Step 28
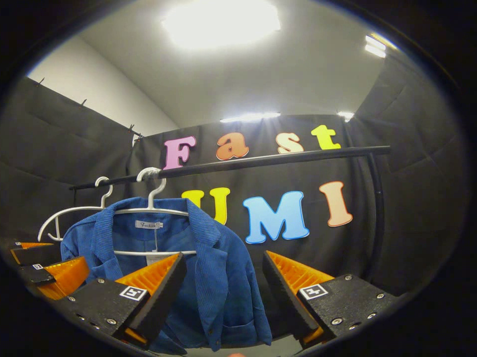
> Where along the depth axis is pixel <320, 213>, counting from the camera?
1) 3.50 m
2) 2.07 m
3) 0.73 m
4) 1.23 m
3
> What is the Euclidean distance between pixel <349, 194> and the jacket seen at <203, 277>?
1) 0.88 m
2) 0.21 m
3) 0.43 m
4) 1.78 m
1
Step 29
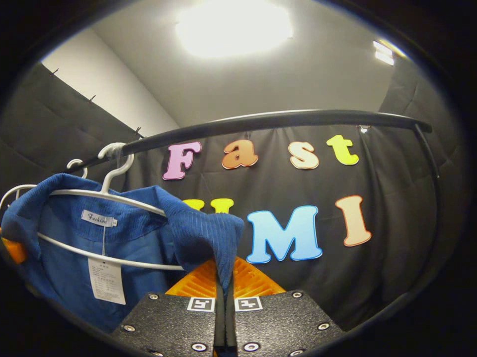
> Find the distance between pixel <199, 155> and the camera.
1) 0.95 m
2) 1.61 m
1
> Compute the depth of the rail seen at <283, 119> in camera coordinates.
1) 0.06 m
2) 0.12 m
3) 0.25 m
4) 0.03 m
2
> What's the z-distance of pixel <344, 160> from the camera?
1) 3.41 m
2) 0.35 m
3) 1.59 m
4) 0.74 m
4
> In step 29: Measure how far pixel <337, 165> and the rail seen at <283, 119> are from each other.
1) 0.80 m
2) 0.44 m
1
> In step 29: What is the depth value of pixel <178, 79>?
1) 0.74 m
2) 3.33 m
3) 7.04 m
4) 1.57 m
4
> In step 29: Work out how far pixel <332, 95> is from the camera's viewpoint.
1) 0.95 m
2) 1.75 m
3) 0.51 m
2
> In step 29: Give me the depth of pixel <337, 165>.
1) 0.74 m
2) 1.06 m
1
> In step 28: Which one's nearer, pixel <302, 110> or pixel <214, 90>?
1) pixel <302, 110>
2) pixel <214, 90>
2
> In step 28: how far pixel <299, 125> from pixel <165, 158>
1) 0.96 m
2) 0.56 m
1
